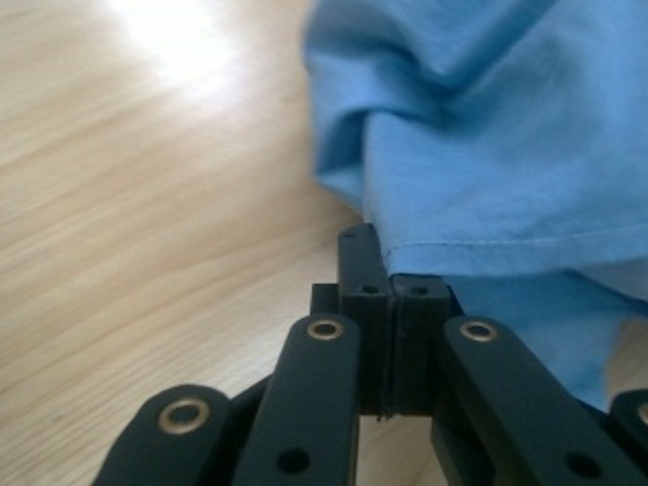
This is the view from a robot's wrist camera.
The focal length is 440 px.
(1) Could you figure out which of the spot at pixel (199,233) and the spot at pixel (39,446) is farther away?
Solution: The spot at pixel (199,233).
(2) Give me the range from the camera to the spot at pixel (353,357).
Solution: ~67 mm.
(3) Now find how far the spot at pixel (397,373) is from the spot at pixel (353,357).
Solution: ~19 mm.
(4) depth check: the spot at pixel (223,270) vs the spot at pixel (397,373), which is farther
Solution: The spot at pixel (223,270).
(5) Checking: how far is the spot at pixel (75,353) from my camera right now?
Solution: ~159 mm.
(6) Measure the straight-line distance from the spot at pixel (221,199) to the spot at pixel (223,270).
Solution: ~35 mm.
(7) What distance is the spot at pixel (221,199) from the camera at?
Solution: ~190 mm.
